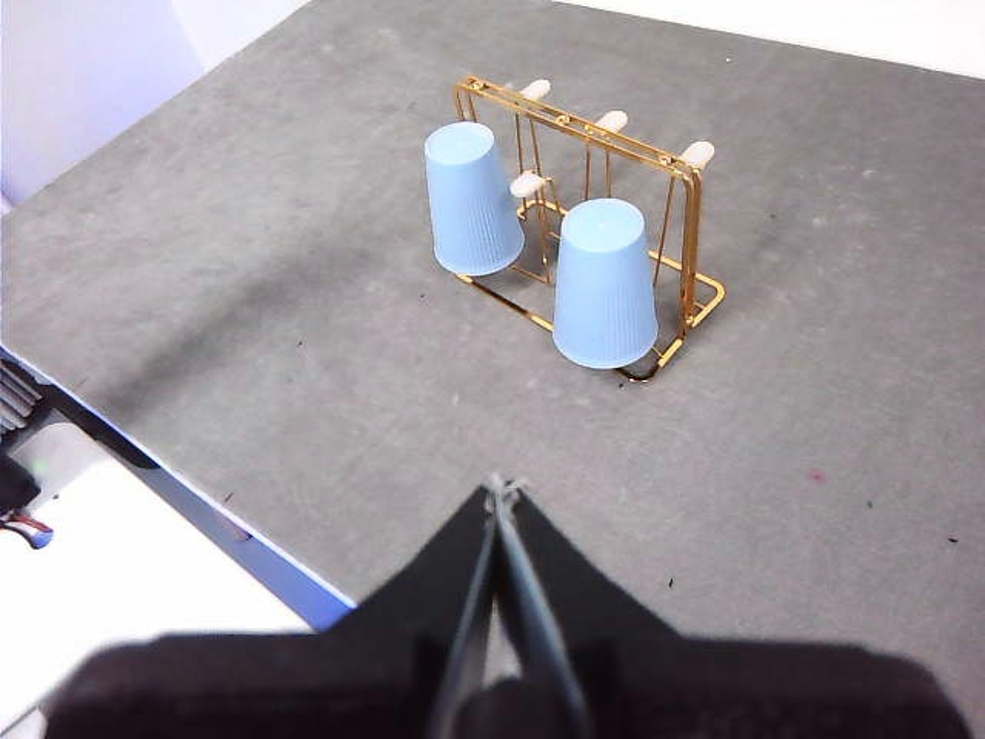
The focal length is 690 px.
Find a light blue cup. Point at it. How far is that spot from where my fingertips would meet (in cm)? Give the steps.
Where the fingertips would meet: at (510, 534), depth: about 12.3 cm
Light blue cup: at (477, 230), depth: about 54.2 cm
Forward = object depth - fingertip depth = 54.2 - 12.3 = 41.9 cm
Right of the fingertips: about -2.2 cm
Down from the fingertips: about -13.7 cm
Total distance = sqrt(forward^2 + right^2 + down^2) = sqrt(41.9^2 + (-2.2)^2 + (-13.7)^2) = 44.1 cm
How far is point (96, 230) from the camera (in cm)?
78.0
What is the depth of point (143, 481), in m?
0.577
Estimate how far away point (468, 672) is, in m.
0.094
